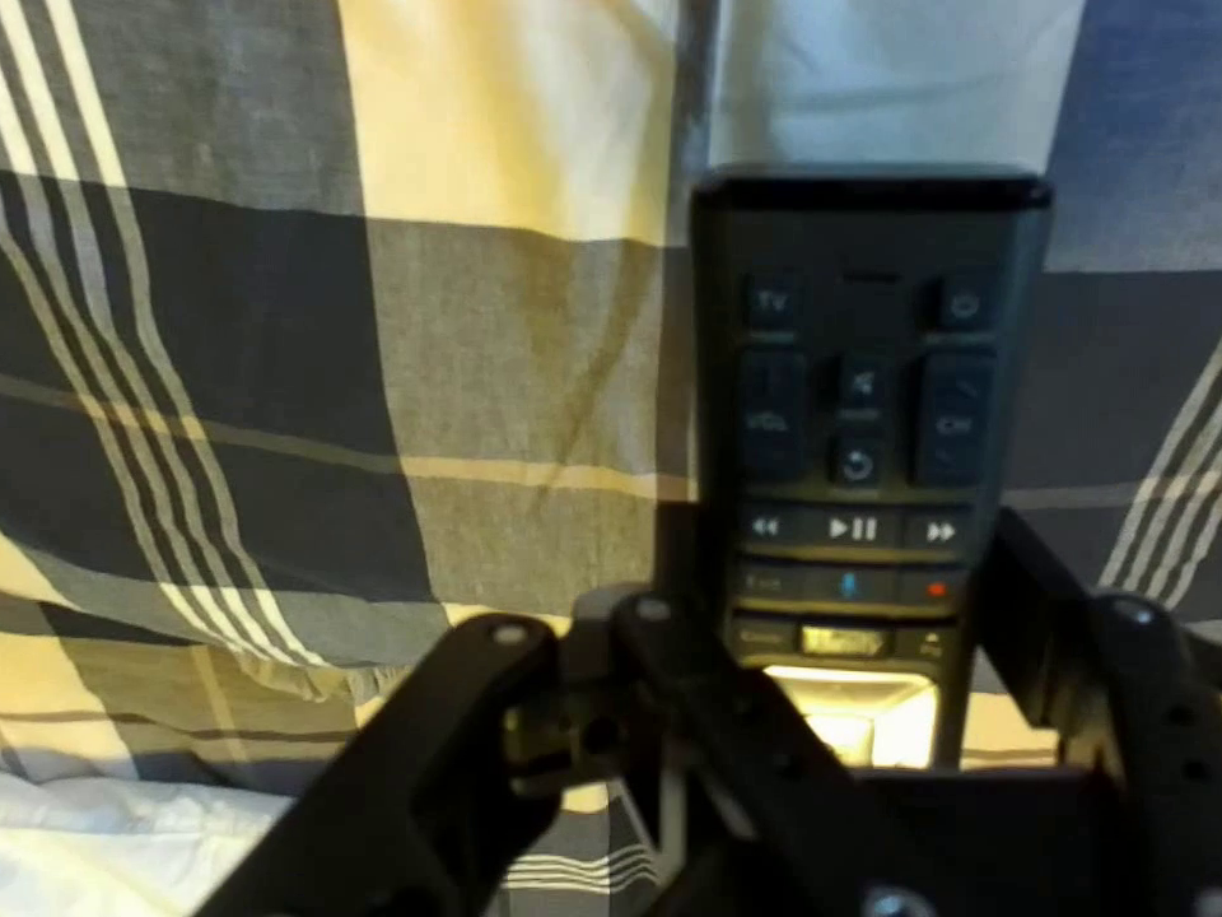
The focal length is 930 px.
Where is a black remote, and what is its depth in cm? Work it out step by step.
Position in the image: (862, 271)
Edges: (701, 466), (1001, 469)
Apparent size = sqrt((1001 - 701)^2 + (469 - 466)^2) = 300 px
Physical size: about 4.6 cm
Distance from the camera = focal length * physical size / apparent size = 930 * 4.6 / 300 = 14.3 cm
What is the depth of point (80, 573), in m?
0.354
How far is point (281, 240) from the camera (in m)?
0.232
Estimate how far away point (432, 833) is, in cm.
8.8
